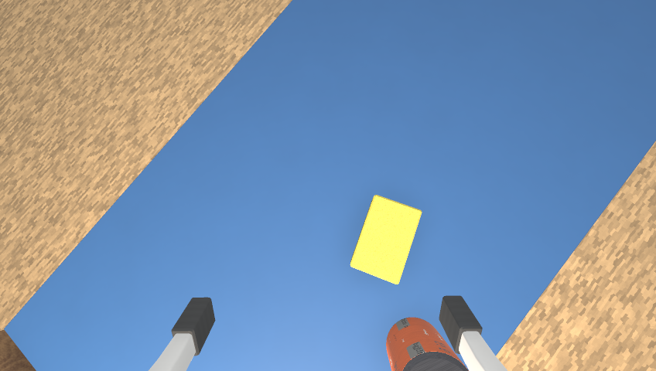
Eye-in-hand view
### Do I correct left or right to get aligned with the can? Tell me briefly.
Right, judging by the image.

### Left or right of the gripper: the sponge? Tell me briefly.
right

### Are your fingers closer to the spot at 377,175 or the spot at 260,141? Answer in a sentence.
It's the spot at 377,175.

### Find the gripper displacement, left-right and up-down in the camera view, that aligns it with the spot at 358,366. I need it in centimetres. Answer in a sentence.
Translate 4.3 cm right and 27.6 cm down.

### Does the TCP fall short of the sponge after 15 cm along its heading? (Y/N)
Y.

